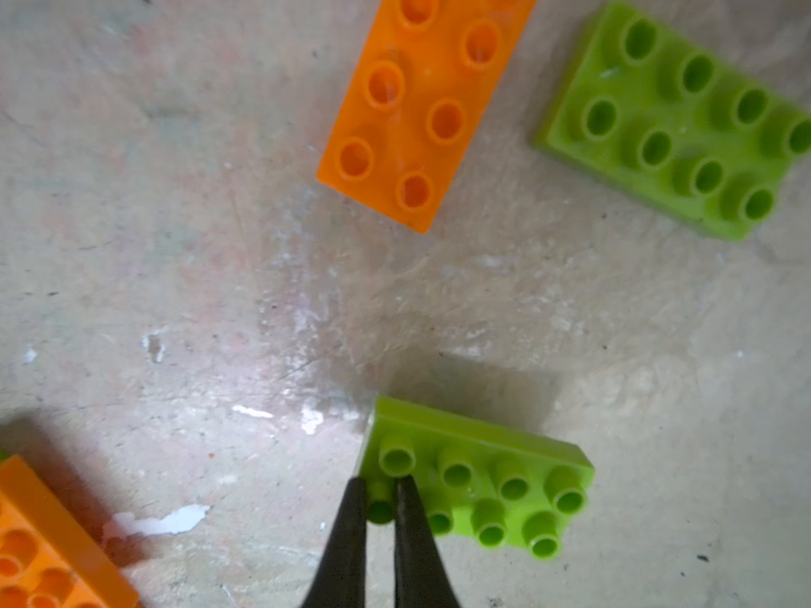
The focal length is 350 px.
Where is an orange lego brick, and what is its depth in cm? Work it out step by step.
Position in the image: (440, 42)
Opposite edges: (359, 59), (481, 115)
Size in pixels = √((481 - 359)² + (115 - 59)²) = 134 px
True size ≈ 3.1 cm
Distance = focal length × true size / size in pixels = 350 × 3.1 / 134 = 8.1 cm
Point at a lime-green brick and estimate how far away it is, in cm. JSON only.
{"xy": [655, 115], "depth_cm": 8.5}
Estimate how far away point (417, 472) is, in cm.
9.4
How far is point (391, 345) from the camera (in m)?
0.110
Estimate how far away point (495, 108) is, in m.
0.092
